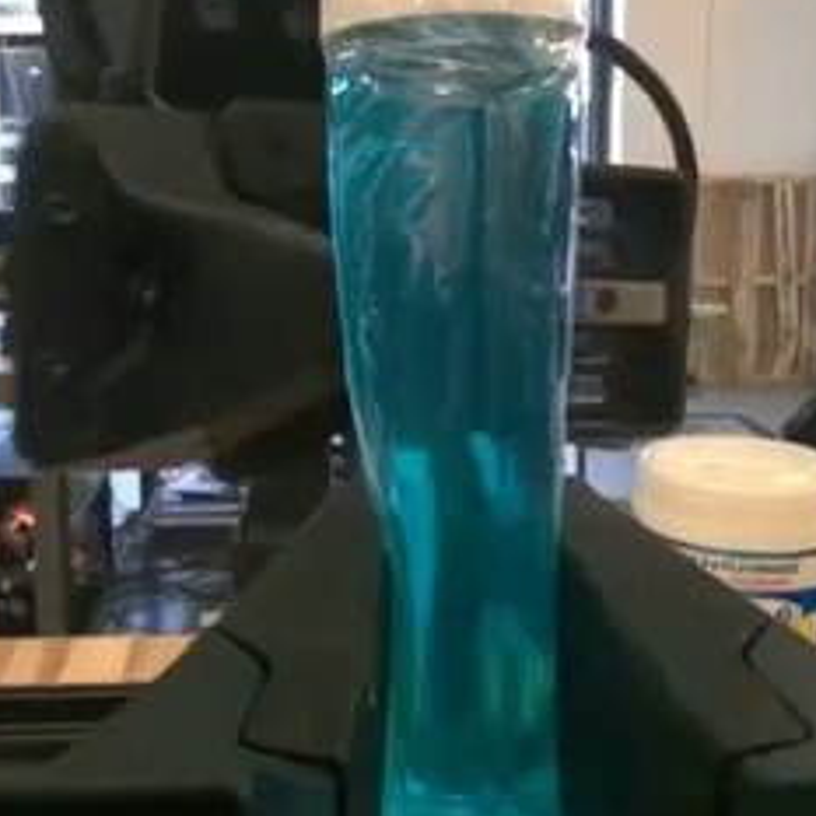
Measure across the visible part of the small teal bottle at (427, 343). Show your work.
Actual size ≈ 1.8 cm
Endpoints: (344, 343), (569, 343)
Apparent size = 569 − 344 = 225 px
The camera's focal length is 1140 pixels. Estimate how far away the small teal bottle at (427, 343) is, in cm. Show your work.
Depth = focal length × actual size / apparent size = 1140 × 1.8 / 225 = 9.1 cm
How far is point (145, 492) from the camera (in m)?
2.995
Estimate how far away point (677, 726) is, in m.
0.065
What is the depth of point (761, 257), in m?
4.965
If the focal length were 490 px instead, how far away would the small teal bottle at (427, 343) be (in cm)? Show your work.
Depth = focal length × actual size / apparent size = 490 × 1.8 / 225 = 3.9 cm
